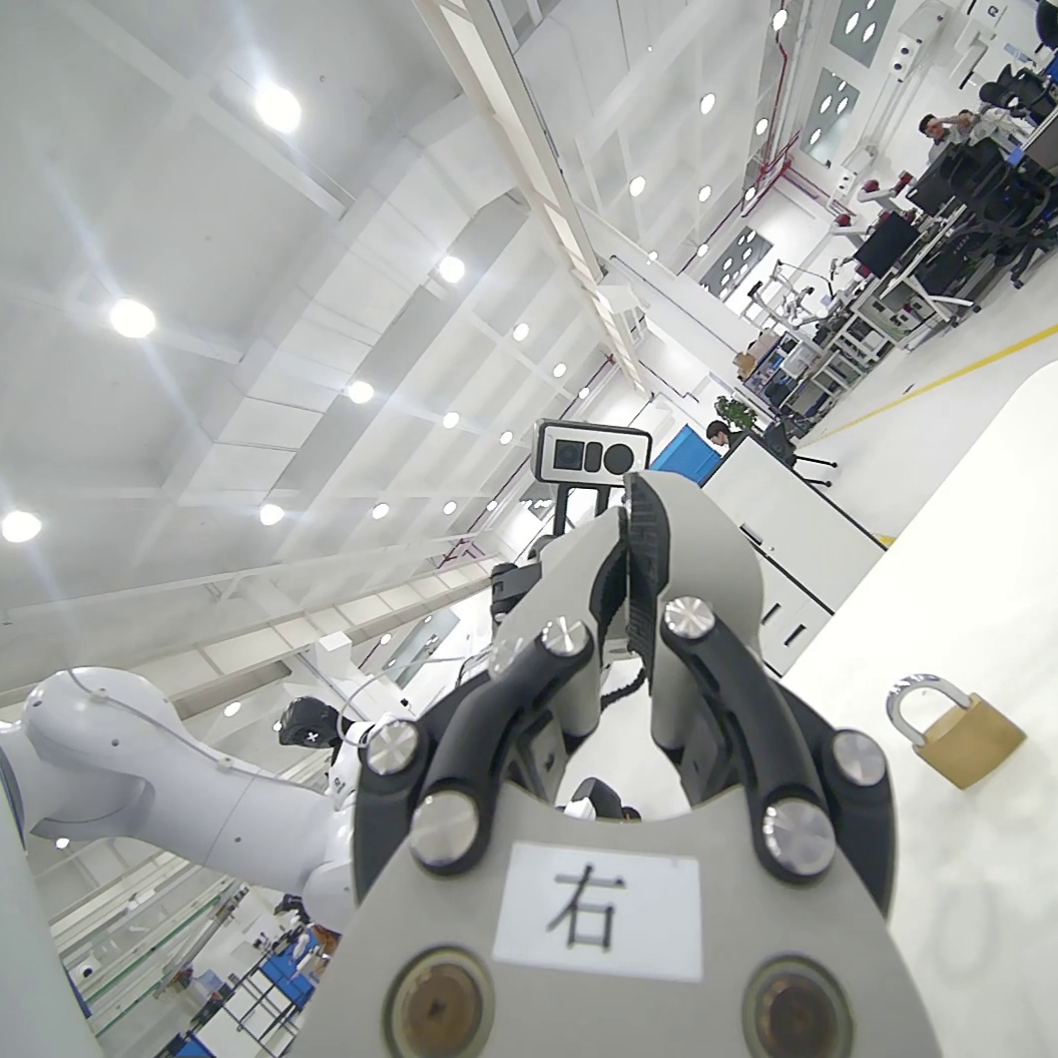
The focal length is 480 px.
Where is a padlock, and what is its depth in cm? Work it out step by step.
Pixel: (953, 728)
Opposite edges: (896, 682), (998, 766)
Size in pixels = √((998 - 896)² + (766 - 682)²) = 132 px
Actual size ≈ 6.4 cm
Depth = focal length · actual size / size in pixels = 480 · 6.4 / 132 = 23.3 cm
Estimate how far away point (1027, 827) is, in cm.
19.4
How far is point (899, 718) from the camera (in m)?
0.25
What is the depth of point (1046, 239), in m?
3.11
